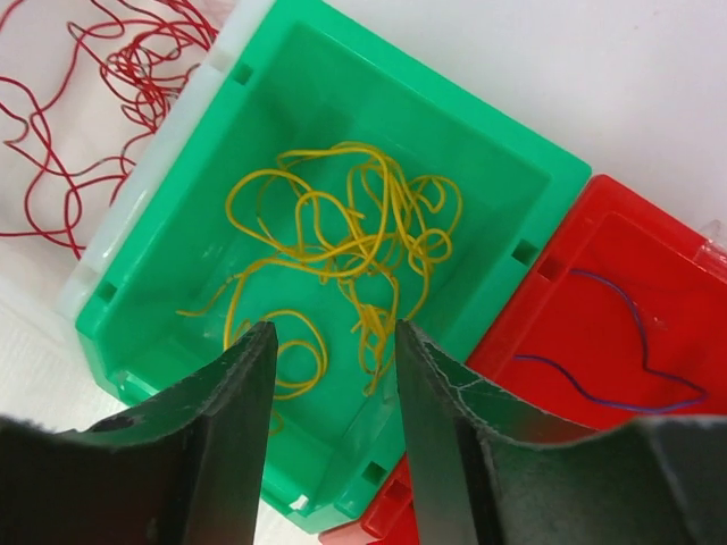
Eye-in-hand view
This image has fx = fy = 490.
**Question:** Please tell me the depth of the surface at (135, 207) as seen from the camera.
[a] 91.9 centimeters
[b] 16.8 centimeters
[c] 29.6 centimeters
[d] 52.1 centimeters
**Answer:** b

**Question:** Please tell me the depth of the surface at (312, 269) as seen from the camera.
[a] 46.9 centimeters
[b] 11.3 centimeters
[c] 23.0 centimeters
**Answer:** c

**Question:** Please tell me the depth of the green bin at (495, 170) as seen from the camera.
[a] 67.1 centimeters
[b] 34.6 centimeters
[c] 9.2 centimeters
[d] 17.8 centimeters
**Answer:** d

**Question:** Please tell me the depth of the surface at (22, 154) as seen from the camera.
[a] 24.5 centimeters
[b] 13.4 centimeters
**Answer:** a

**Question:** Please tell me the depth of the surface at (118, 24) as seen from the camera.
[a] 23.7 centimeters
[b] 4.7 centimeters
[c] 13.9 centimeters
[d] 8.1 centimeters
**Answer:** a

